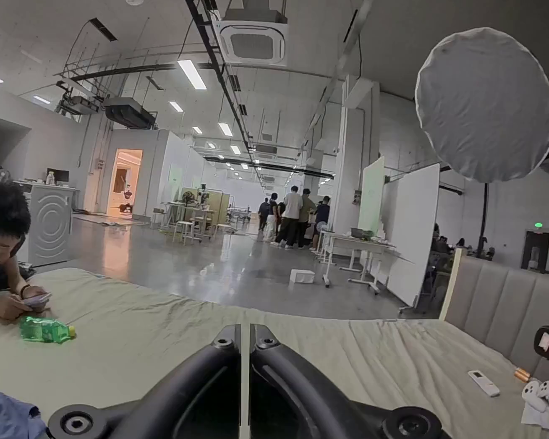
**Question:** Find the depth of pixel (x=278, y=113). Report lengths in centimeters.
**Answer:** 780.7 cm

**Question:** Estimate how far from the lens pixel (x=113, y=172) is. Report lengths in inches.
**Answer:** 248.3 in

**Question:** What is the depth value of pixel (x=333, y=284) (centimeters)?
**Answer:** 348.8 cm

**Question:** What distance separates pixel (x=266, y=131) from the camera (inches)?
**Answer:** 324.2 in

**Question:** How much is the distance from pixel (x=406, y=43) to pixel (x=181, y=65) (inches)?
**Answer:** 181.2 in

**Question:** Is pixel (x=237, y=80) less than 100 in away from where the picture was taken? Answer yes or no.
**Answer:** No

